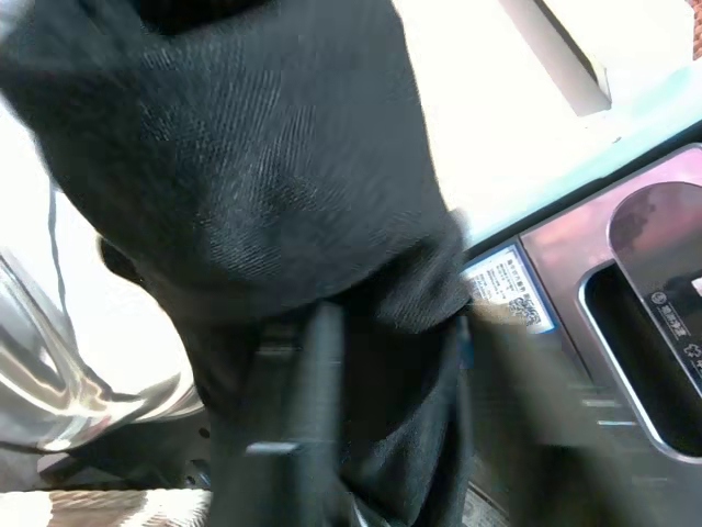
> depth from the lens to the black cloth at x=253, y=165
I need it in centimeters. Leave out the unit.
5.8
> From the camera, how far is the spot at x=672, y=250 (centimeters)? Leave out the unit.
21.2
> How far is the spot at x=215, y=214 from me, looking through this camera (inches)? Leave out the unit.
2.4
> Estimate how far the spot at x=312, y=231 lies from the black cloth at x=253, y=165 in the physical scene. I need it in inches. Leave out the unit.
0.5
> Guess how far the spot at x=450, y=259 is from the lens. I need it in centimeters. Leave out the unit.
7.7
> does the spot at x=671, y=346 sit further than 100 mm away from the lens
yep
